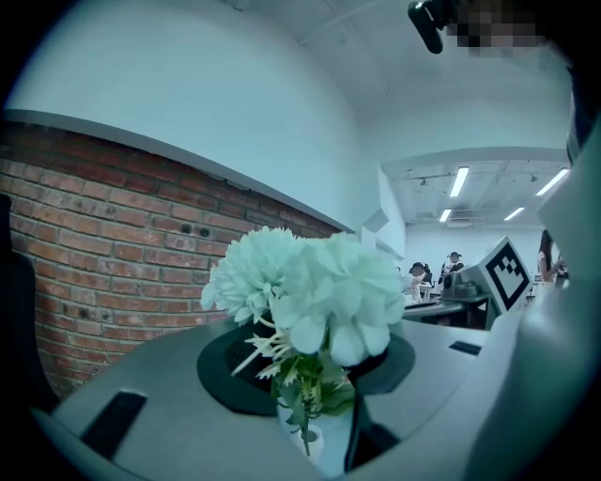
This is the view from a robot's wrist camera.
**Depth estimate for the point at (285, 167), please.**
24.7 in

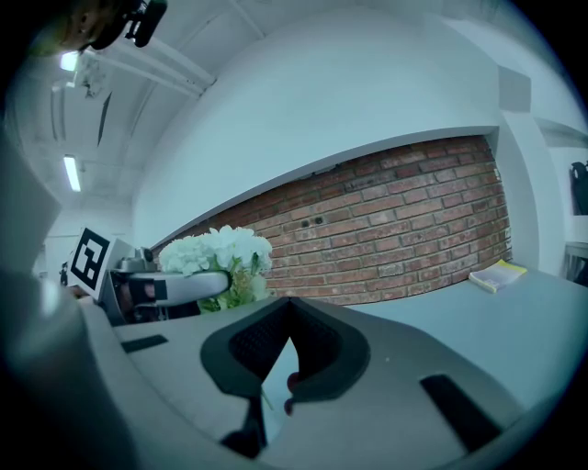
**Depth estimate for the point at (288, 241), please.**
29.1 in

